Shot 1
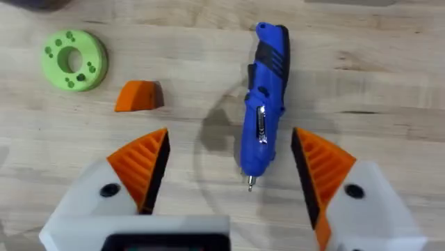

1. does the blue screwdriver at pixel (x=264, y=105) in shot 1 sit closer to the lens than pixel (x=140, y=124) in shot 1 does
yes
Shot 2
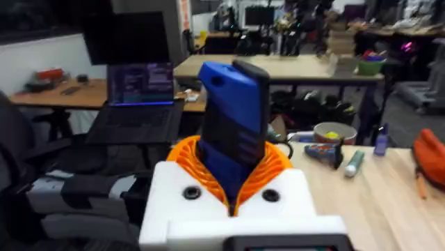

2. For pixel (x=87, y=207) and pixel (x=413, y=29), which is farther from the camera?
pixel (x=413, y=29)
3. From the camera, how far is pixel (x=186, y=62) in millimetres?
2593 mm
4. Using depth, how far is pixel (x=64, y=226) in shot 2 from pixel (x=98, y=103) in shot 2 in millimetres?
1298 mm
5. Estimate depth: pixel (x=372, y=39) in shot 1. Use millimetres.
351 mm
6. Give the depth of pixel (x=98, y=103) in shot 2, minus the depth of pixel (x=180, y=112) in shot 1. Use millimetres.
1229 mm
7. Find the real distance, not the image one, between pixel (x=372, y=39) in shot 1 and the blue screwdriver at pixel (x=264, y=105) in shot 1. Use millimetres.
179 mm
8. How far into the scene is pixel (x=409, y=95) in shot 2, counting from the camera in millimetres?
3170 mm
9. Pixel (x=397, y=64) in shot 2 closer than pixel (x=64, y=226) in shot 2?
no
